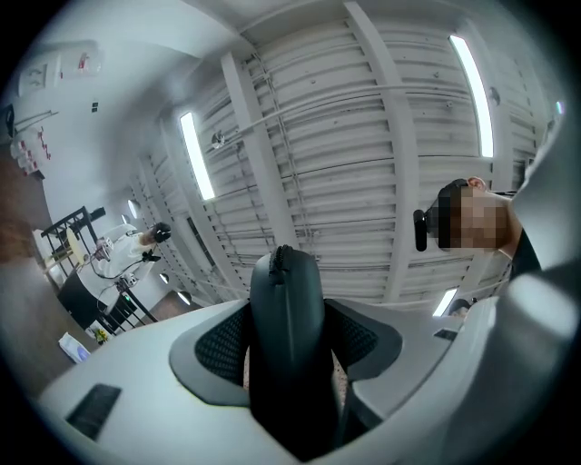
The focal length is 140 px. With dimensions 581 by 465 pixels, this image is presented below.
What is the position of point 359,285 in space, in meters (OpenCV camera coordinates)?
(1.352, 1.087, 2.279)

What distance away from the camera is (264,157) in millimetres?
1497

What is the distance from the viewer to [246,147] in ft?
4.72

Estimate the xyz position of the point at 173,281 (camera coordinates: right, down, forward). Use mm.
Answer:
(-5092, 2410, 4899)

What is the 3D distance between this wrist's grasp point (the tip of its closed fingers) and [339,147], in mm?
1785

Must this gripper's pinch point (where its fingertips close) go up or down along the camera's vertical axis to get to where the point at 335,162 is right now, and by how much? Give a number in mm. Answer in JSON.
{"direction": "up", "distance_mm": 863}

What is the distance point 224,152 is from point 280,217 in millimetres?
1434

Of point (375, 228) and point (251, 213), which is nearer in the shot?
point (375, 228)

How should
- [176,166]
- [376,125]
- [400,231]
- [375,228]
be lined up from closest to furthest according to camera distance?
[376,125] → [400,231] → [375,228] → [176,166]

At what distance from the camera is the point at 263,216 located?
225.3cm

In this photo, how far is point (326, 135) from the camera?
1.43m

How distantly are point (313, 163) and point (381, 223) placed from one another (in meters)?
1.23

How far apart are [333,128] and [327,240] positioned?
1543 mm

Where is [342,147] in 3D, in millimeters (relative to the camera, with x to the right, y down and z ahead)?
(664, -957, 1427)

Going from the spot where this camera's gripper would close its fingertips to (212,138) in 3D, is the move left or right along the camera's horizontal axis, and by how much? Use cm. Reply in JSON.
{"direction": "left", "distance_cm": 87.1}

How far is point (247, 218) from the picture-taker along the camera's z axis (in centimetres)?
240.1

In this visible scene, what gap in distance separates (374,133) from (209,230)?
3.33 metres

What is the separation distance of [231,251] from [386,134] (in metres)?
3.48

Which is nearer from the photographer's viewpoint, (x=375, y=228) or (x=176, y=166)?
(x=375, y=228)

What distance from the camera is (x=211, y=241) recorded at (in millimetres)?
2822

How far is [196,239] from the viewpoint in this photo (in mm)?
2815

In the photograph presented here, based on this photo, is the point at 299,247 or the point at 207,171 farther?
the point at 299,247

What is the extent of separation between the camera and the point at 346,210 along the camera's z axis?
176.6cm

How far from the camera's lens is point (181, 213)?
10.296 feet

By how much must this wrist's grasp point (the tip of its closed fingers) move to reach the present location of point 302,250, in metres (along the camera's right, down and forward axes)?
(0.265, 0.335, 2.222)

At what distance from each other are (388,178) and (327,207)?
2.888 feet

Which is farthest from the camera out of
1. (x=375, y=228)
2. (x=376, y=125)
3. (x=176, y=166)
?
(x=176, y=166)
